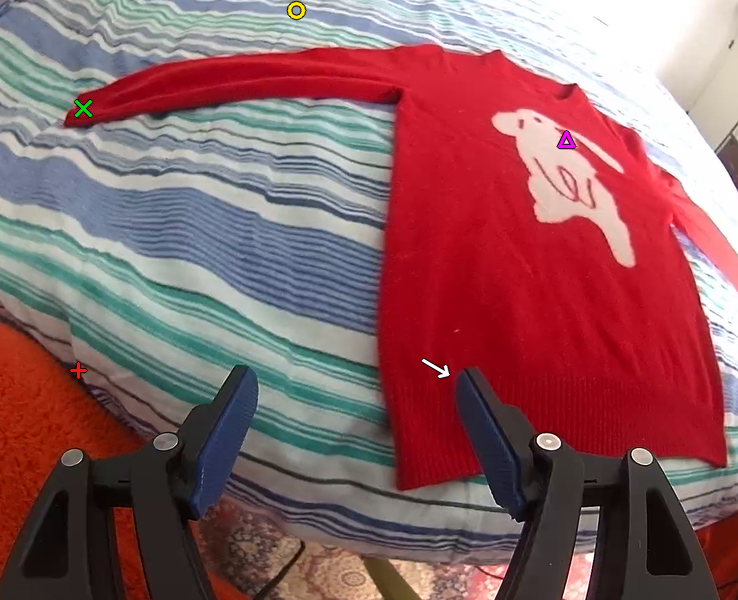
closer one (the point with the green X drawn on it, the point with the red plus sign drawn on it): The point with the red plus sign drawn on it
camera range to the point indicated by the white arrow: 171 millimetres
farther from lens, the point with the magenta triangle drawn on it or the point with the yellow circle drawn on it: The point with the yellow circle drawn on it
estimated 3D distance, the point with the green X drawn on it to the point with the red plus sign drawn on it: 282 millimetres
